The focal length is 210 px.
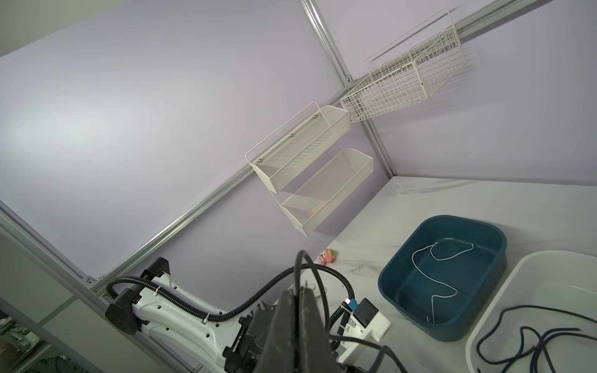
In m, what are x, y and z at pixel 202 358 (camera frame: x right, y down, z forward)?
(-0.151, 0.272, 0.341)

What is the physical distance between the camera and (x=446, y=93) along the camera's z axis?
0.574 m

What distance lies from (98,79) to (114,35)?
114mm

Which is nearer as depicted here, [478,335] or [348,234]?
[478,335]

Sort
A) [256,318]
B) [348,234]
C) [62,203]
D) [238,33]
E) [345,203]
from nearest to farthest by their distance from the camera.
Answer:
[256,318] < [62,203] < [238,33] < [348,234] < [345,203]

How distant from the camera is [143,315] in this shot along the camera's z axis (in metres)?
0.350

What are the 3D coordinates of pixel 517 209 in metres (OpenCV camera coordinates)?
(0.510, 0.063, 0.479)

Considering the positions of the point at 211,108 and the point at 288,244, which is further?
the point at 288,244

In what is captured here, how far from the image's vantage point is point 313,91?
30.32 inches

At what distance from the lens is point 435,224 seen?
0.515 meters

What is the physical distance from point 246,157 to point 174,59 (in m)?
0.322

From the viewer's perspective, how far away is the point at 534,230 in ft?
1.398

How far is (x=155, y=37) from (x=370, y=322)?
78.8 cm

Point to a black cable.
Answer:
[297, 268]

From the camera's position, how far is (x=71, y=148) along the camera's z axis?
0.527 meters

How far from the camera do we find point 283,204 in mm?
735

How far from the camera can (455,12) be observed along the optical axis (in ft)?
1.497

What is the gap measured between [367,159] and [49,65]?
2.889 feet
